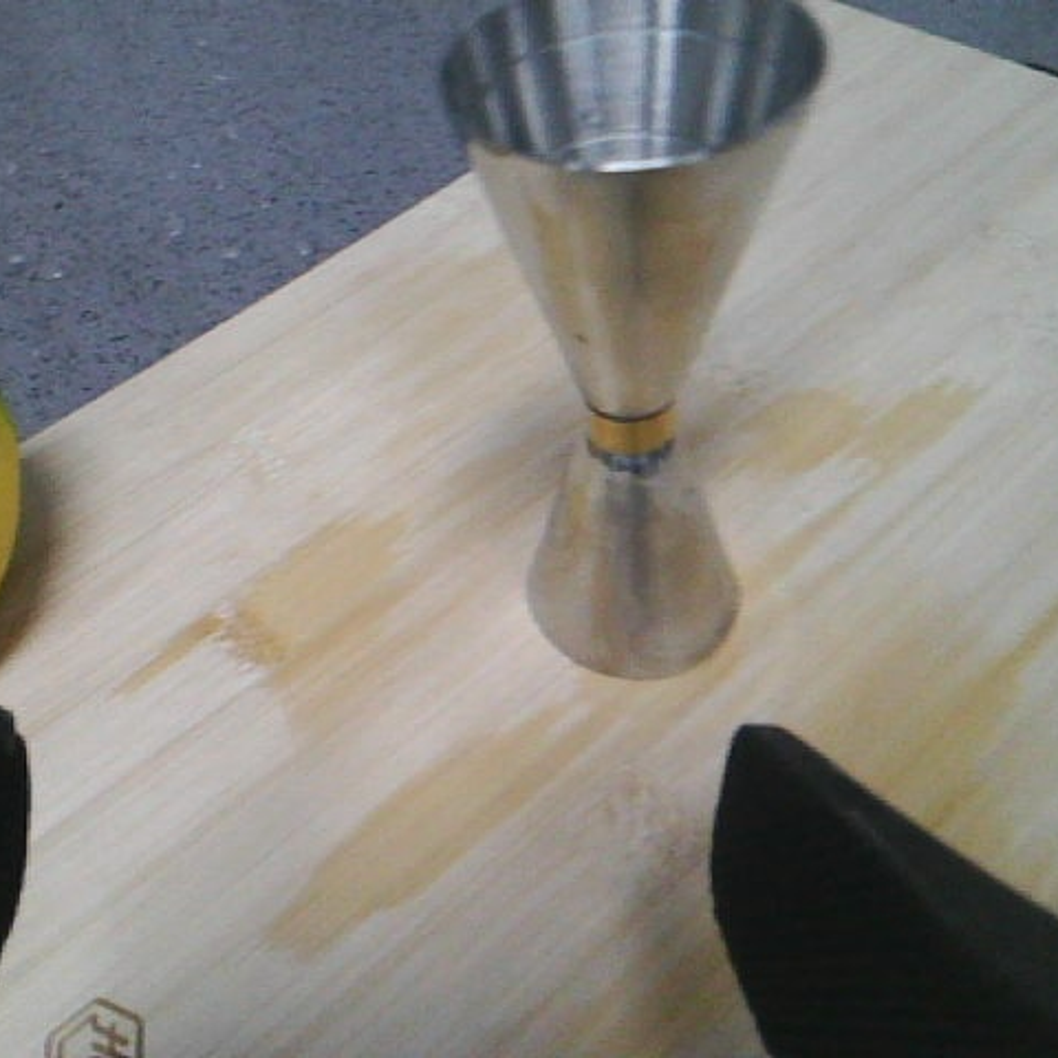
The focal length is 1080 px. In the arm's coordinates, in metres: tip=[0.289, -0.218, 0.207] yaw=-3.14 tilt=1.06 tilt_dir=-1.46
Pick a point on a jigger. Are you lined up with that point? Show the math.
Jigger: pixel (627, 126)
Where the gripper would land, going straight down: (451, 998)
Offset right in the image ≈ 0.037 m
Offset up in the image ≈ 0.085 m
Image right, in the arm's axes = (cos(yaw), sin(yaw)) = (cos(-3.14), sin(-3.14)) = (-1.000, -0.002)
Image up, in the arm's axes = (-sin(yaw), cos(yaw)) = (0.002, -1.000)
Move = offset right · image right + offset up · image up = 0.037 · (-1.000, -0.002) + 0.085 · (0.002, -1.000) = (-0.037, -0.085) m
Target = tip + move = (0.289, -0.218) + (-0.037, -0.085) = (0.252, -0.303) m
Distance to move = √((-0.037)² + (-0.085)²) = 0.093 m
Lined up (within 0.02 m)? 0.093 ≥ 0.02, so no
